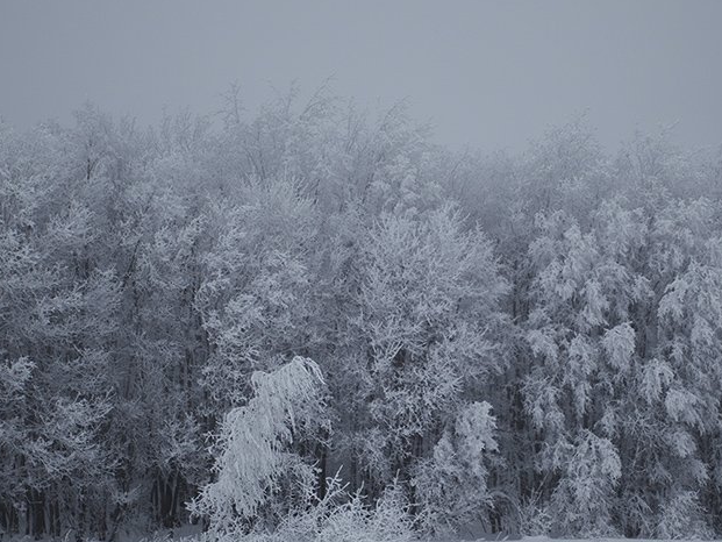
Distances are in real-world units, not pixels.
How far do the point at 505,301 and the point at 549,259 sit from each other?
2.63 metres

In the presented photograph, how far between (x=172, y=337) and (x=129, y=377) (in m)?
1.69

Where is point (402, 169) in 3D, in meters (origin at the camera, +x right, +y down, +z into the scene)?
(1.36, -3.25, 35.90)

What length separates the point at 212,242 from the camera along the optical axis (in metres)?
32.9

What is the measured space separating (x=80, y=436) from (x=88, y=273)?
634 centimetres

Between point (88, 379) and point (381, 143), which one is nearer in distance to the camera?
point (88, 379)

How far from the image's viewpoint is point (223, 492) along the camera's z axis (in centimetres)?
2502

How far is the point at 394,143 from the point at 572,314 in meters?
8.28

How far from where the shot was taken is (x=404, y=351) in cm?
3251

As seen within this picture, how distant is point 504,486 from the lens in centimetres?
3422

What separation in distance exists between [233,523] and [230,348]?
6.82 meters

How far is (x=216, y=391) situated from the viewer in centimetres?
3071

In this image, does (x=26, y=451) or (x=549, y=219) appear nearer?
(x=26, y=451)

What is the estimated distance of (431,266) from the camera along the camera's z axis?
32052mm

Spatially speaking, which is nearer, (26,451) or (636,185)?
(26,451)

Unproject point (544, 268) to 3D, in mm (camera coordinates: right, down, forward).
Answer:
(5859, -105, 35201)

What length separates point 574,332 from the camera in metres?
33.9

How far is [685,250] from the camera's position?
3387 centimetres

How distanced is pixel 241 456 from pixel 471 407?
8386 mm

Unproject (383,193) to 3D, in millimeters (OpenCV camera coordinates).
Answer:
(719, -2452, 35649)

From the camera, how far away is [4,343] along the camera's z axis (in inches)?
1209
